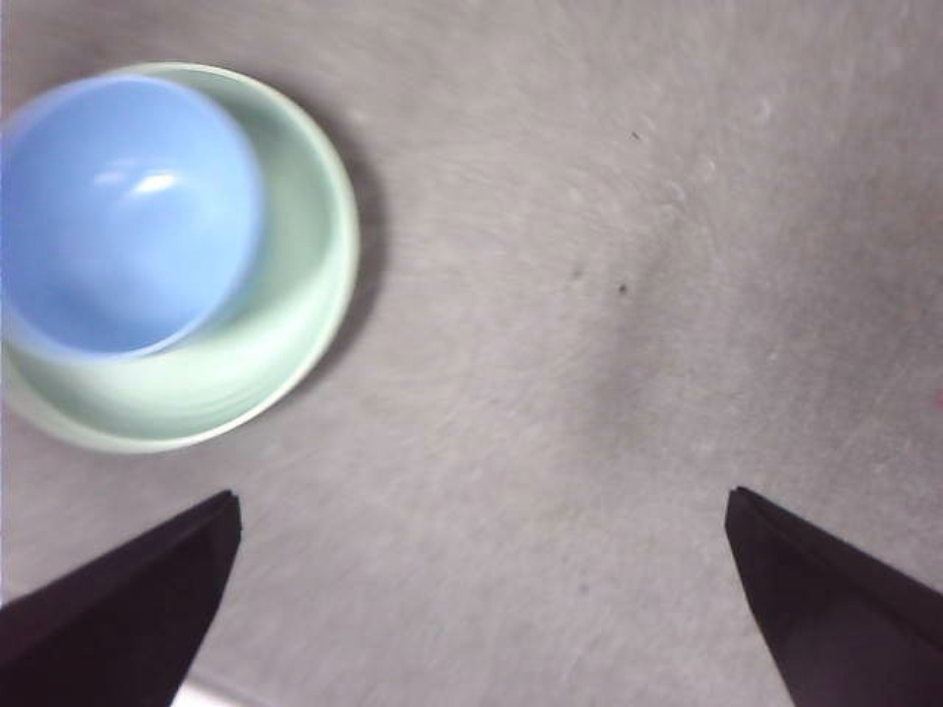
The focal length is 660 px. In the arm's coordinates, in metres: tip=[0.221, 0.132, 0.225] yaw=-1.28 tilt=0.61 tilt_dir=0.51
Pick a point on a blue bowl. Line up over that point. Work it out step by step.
Blue bowl: pixel (133, 184)
Spot straight below the gripper: (543, 505)
Offset right in the picture ≈ -0.207 m
Offset up in the picture ≈ 0.159 m
Picture right, in the arm's axes = (cos(yaw), sin(yaw)) = (cos(-1.28), sin(-1.28)) = (0.287, -0.958)
Picture up, in the arm's axes = (-sin(yaw), cos(yaw)) = (0.958, 0.287)
Move = offset right · picture right + offset up · picture up = -0.207 · (0.287, -0.958) + 0.159 · (0.958, 0.287) = (0.093, 0.244) m
Goal = tip + move = (0.221, 0.132) + (0.093, 0.244) = (0.314, 0.376) m
Distance to move = √(0.093² + 0.244²) = 0.261 m
Already lined up (within 0.02 m)? 0.261 ≥ 0.02, so no
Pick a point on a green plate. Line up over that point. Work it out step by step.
Green plate: pixel (174, 398)
Spot straight below the gripper: (543, 505)
Offset right in the picture ≈ -0.183 m
Offset up in the picture ≈ 0.051 m
Picture right, in the arm's axes = (cos(yaw), sin(yaw)) = (cos(-1.28), sin(-1.28)) = (0.287, -0.958)
Picture up, in the arm's axes = (-sin(yaw), cos(yaw)) = (0.958, 0.287)
Move = offset right · picture right + offset up · picture up = -0.183 · (0.287, -0.958) + 0.051 · (0.958, 0.287) = (-0.004, 0.190) m
Goal = tip + move = (0.221, 0.132) + (-0.004, 0.190) = (0.217, 0.322) m
Distance to move = √((-0.004)² + 0.190²) = 0.190 m
Already lined up (within 0.02 m)? 0.190 ≥ 0.02, so no
